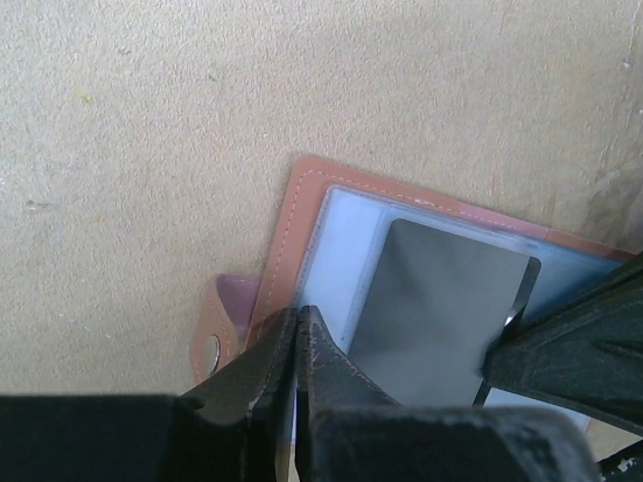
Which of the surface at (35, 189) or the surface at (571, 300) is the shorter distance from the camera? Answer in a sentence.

Of the surface at (571, 300) and the surface at (35, 189), the one nearer the lens is the surface at (35, 189).

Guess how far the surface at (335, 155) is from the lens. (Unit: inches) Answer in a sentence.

From the lens, the surface at (335, 155) is about 5.8 in away.

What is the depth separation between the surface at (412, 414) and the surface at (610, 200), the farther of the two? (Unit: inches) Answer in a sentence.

The camera's distance to the surface at (610, 200) is greater than its distance to the surface at (412, 414) by 5.9 in.

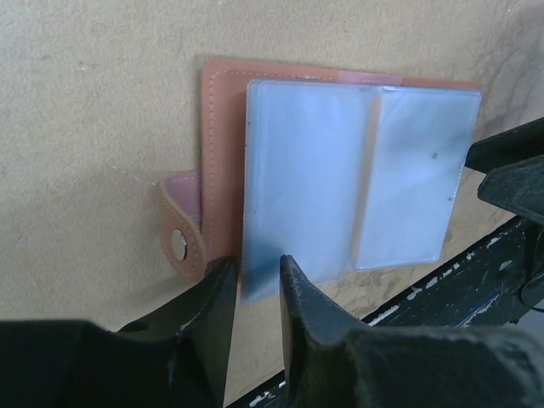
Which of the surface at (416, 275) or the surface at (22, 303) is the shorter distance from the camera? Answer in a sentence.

Of the surface at (22, 303) and the surface at (416, 275), the one nearer the lens is the surface at (22, 303).

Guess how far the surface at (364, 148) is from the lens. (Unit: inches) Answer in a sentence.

From the lens, the surface at (364, 148) is about 5.9 in away.

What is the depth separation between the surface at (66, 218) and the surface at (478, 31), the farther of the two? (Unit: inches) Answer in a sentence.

The camera's distance to the surface at (478, 31) is greater than its distance to the surface at (66, 218) by 2.4 in.

